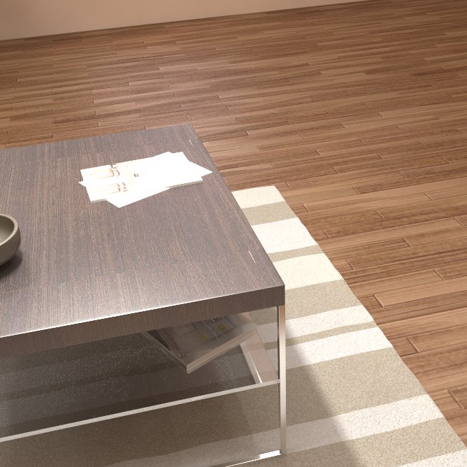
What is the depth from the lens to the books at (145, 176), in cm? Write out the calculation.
Edge pixels: (88, 196), (210, 171)
Actual span parallel to the image plane ~ 38.2 cm
Span in the image = sqrt((210 - 88)**2 + (196 - 171)**2) = 125 px
Focal length ~ 620 px
Distance from the camera = focal length * actual span / span in the image = 620 * 38.2 / 125 = 189.5 cm
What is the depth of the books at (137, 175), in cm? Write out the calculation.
Edge pixels: (88, 196), (211, 171)
Actual span parallel to the image plane ~ 38.4 cm
Span in the image = sqrt((211 - 88)**2 + (196 - 171)**2) = 126 px
Distance from the camera = focal length * actual span / span in the image = 620 * 38.4 / 126 = 189.0 cm
